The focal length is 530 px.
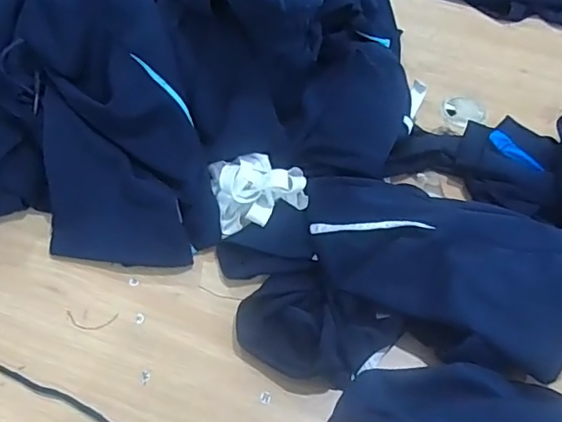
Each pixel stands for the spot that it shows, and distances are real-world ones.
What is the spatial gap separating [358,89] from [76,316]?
0.407m

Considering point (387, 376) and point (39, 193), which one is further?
point (39, 193)

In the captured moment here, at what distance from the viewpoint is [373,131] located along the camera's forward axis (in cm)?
63.6

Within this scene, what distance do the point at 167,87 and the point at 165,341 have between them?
26.4cm

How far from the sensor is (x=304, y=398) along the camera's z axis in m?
0.504

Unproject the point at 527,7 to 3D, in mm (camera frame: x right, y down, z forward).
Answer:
(402, -331, 852)

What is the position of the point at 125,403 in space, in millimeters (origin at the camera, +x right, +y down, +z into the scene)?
(-144, 179, 504)

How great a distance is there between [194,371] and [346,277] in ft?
0.575

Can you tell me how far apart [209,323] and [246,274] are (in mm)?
65

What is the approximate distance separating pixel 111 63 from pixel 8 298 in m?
0.270

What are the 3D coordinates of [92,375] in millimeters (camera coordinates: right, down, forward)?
(-180, 157, 521)

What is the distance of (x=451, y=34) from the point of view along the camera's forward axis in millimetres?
841

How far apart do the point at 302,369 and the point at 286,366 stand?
16 millimetres

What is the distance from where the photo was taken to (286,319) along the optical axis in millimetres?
542

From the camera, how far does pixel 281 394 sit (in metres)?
0.509

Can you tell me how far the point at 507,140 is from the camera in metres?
0.647

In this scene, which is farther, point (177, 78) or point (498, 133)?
point (498, 133)

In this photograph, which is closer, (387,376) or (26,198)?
(387,376)

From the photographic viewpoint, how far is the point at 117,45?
1.896ft

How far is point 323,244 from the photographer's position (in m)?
0.571

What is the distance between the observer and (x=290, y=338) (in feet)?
1.746

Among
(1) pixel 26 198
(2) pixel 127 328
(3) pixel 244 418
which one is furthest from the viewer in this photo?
(1) pixel 26 198

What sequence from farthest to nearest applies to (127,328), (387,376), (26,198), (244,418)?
(26,198) → (127,328) → (244,418) → (387,376)
